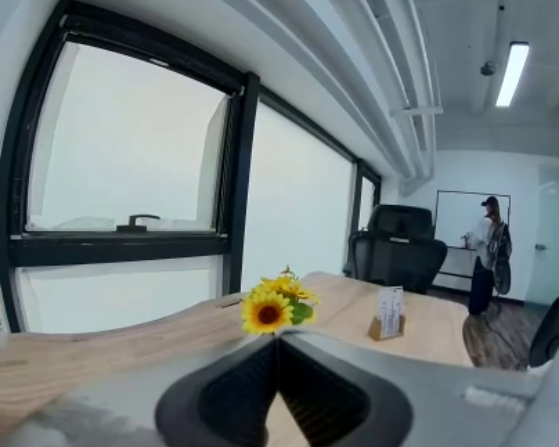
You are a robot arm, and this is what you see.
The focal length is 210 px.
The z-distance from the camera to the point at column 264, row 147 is 46.7 inches.
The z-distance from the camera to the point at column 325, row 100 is 45.0 inches.
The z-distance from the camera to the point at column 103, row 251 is 22.7 inches.
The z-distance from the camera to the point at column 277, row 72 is 36.6 inches.
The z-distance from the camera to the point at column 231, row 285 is 38.4 inches.
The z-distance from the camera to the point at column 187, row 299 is 35.0 inches.
